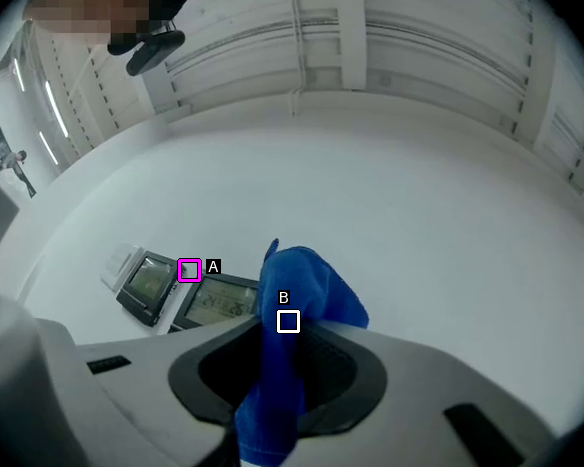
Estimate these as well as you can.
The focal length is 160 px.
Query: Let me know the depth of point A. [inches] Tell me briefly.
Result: It's roughly 7.2 inches from the lens.
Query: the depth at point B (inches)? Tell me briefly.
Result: The camera is 3.7 inches from point B.
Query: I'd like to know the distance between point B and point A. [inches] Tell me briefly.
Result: The distance is about 6.3 inches.
